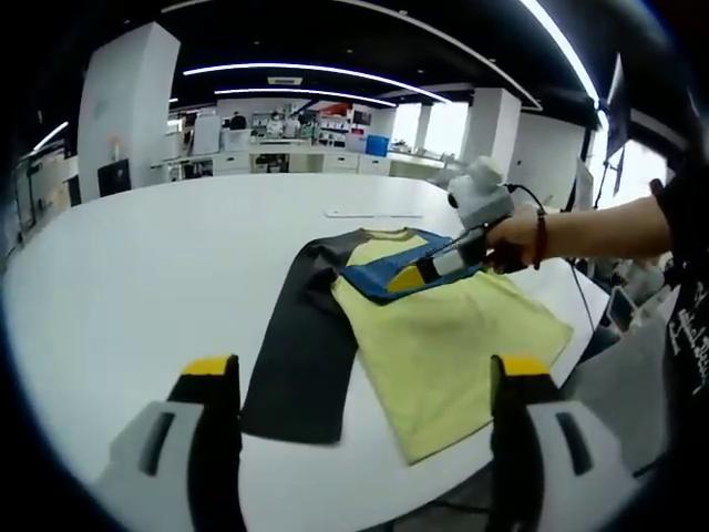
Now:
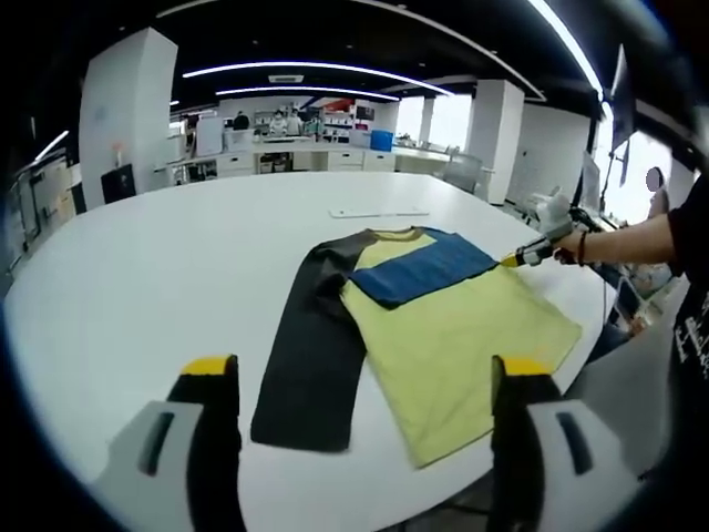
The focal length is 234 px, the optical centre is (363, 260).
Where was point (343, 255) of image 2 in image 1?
[336, 252]
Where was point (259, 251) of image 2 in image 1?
[253, 246]
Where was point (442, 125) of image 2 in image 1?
[438, 133]
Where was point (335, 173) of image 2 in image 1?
[330, 175]
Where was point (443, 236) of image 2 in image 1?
[435, 238]
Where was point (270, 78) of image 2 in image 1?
[270, 79]
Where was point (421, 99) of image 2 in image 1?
[418, 105]
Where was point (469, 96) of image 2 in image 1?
[465, 104]
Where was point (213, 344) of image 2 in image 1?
[203, 333]
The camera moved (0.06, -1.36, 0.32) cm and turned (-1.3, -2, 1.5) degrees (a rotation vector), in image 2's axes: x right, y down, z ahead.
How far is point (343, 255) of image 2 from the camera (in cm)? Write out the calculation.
Same point in image 1: (336, 252)
Lens distortion: small
Without the rotation = (336, 252) rotated by (1.3, 2, -1.5) degrees = (344, 247)
Shift in y = 247 - 255 = -8 px, too small to triangulate
Depth by eye ≈ 39.9 cm
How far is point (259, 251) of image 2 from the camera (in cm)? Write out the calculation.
Same point in image 1: (253, 246)
Lens distortion: too large to triangulate
Depth by eye ≈ 40.9 cm
